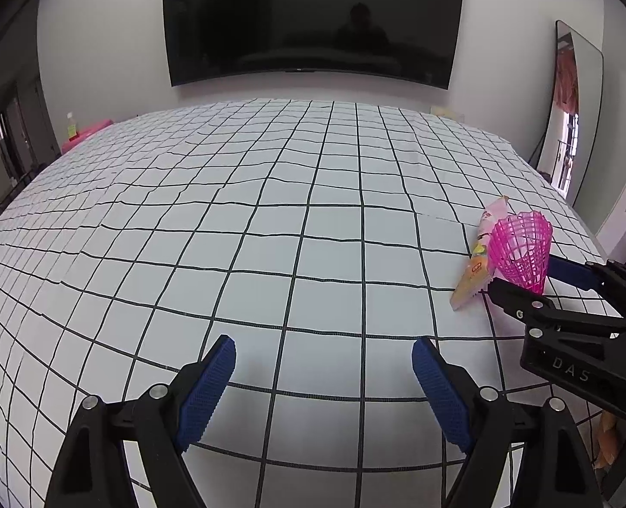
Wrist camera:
<question>Is the point at (499, 230) more distant from the camera than 30cm?</question>
<answer>Nope.</answer>
<question>farther from camera: the point at (155, 198) or the point at (280, 141)?</question>
<answer>The point at (280, 141).</answer>
<question>Can you tell me which is farther away, the point at (233, 347) or the point at (449, 424)?</question>
<answer>The point at (233, 347).</answer>
<question>Tell me the distance from the viewpoint to the point at (134, 260).</question>
<answer>19.0cm.</answer>
